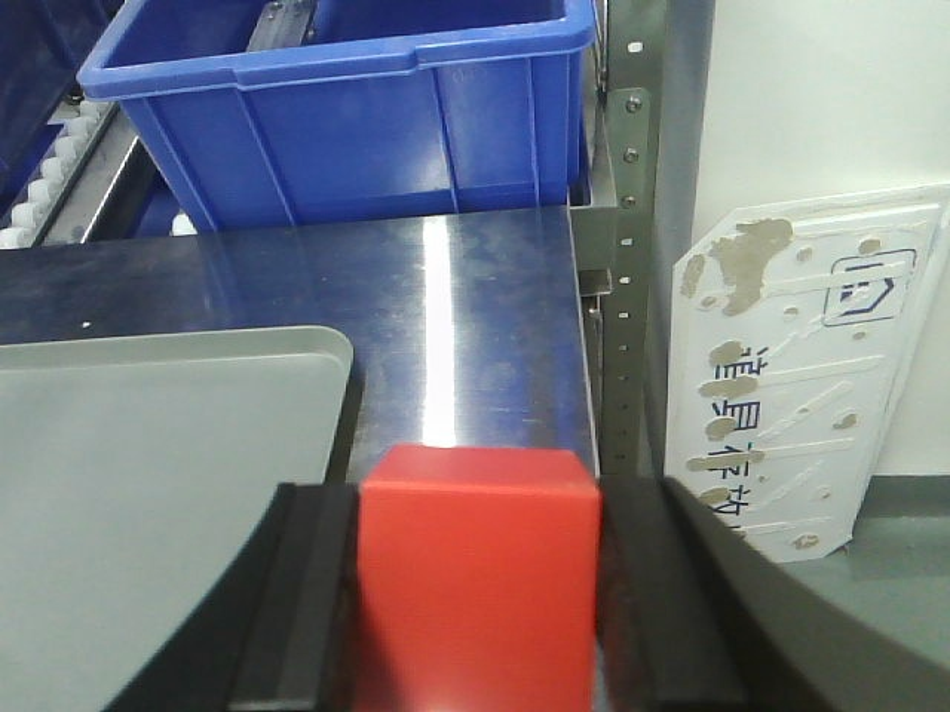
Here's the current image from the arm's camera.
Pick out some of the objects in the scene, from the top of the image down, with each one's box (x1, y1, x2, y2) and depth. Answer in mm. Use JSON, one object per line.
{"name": "blue plastic bin", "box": [80, 0, 594, 230], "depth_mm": 509}
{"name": "white plastic panel", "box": [693, 0, 950, 475], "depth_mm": 727}
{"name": "white plastic panel", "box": [666, 184, 950, 561], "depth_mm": 903}
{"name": "gray plastic tray", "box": [0, 326, 352, 712], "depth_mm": 413}

